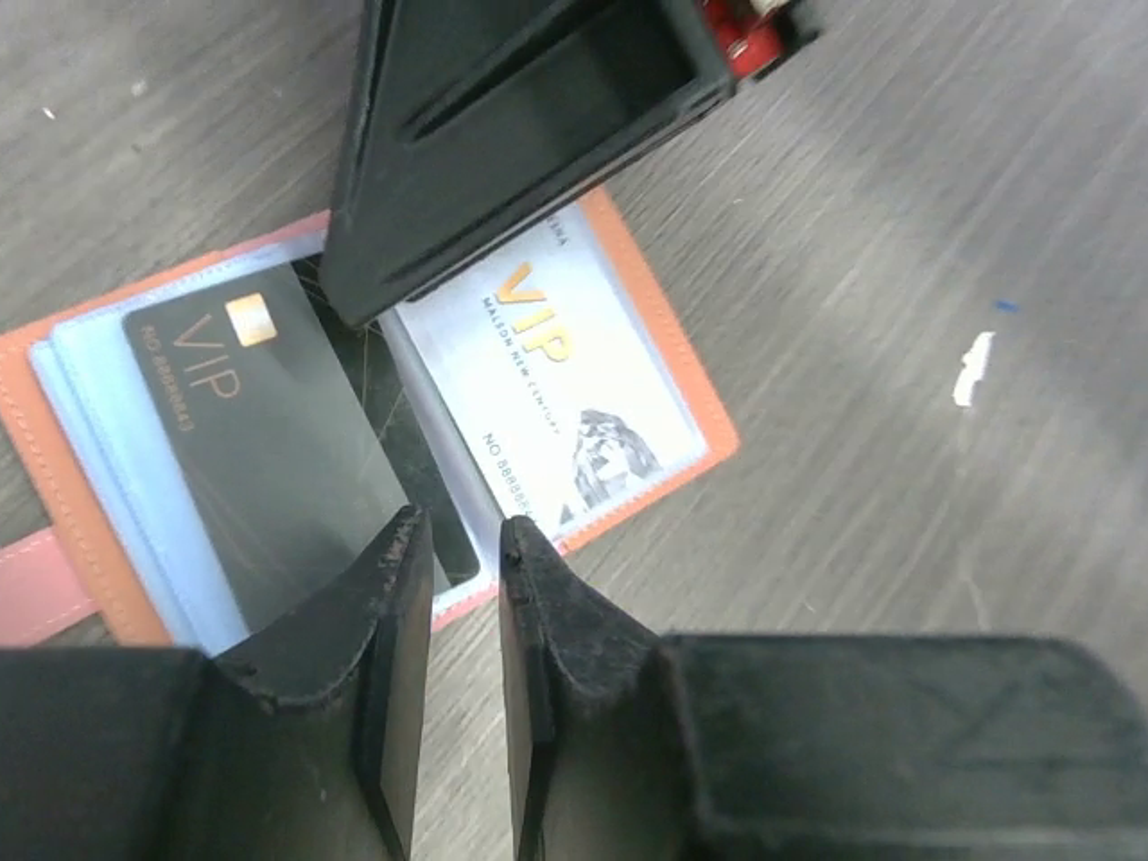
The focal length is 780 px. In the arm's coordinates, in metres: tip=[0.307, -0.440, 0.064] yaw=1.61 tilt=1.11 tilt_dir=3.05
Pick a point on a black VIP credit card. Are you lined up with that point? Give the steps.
Black VIP credit card: pixel (255, 433)
Going straight down, the gripper lands at: (418, 545)
Error right in the image ≈ -0.039 m
Error up in the image ≈ 0.024 m
Image right, in the arm's axes = (cos(yaw), sin(yaw)) = (cos(1.61), sin(1.61)) = (-0.039, 0.999)
Image up, in the arm's axes = (-sin(yaw), cos(yaw)) = (-0.999, -0.039)
Move = error right × image right + error up × image up = -0.039 × (-0.039, 0.999) + 0.024 × (-0.999, -0.039) = (-0.022, -0.040) m
Goal = tip + move = (0.307, -0.440) + (-0.022, -0.040) = (0.285, -0.480) m
Length of the move = √((-0.022)² + (-0.040)²) = 0.046 m
Lined up (within 0.02 m)? 0.046 ≥ 0.02, so no
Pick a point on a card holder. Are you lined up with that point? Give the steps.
Card holder: pixel (58, 451)
Going straight down, the gripper lands at: (418, 545)
Error right in the image ≈ -0.081 m
Error up in the image ≈ 0.018 m
Image right, in the arm's axes = (cos(yaw), sin(yaw)) = (cos(1.61), sin(1.61)) = (-0.039, 0.999)
Image up, in the arm's axes = (-sin(yaw), cos(yaw)) = (-0.999, -0.039)
Move = error right × image right + error up × image up = -0.081 × (-0.039, 0.999) + 0.018 × (-0.999, -0.039) = (-0.015, -0.082) m
Goal = tip + move = (0.307, -0.440) + (-0.015, -0.082) = (0.292, -0.522) m
Length of the move = √((-0.015)² + (-0.082)²) = 0.083 m
Lined up (within 0.02 m)? 0.083 ≥ 0.02, so no
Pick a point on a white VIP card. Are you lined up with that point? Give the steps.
White VIP card: pixel (565, 384)
Going straight down, the gripper lands at: (418, 545)
Error right in the image ≈ 0.035 m
Error up in the image ≈ 0.040 m
Image right, in the arm's axes = (cos(yaw), sin(yaw)) = (cos(1.61), sin(1.61)) = (-0.039, 0.999)
Image up, in the arm's axes = (-sin(yaw), cos(yaw)) = (-0.999, -0.039)
Move = error right × image right + error up × image up = 0.035 × (-0.039, 0.999) + 0.040 × (-0.999, -0.039) = (-0.041, 0.033) m
Goal = tip + move = (0.307, -0.440) + (-0.041, 0.033) = (0.266, -0.407) m
Length of the move = √((-0.041)² + 0.033²) = 0.053 m
Lined up (within 0.02 m)? 0.053 ≥ 0.02, so no
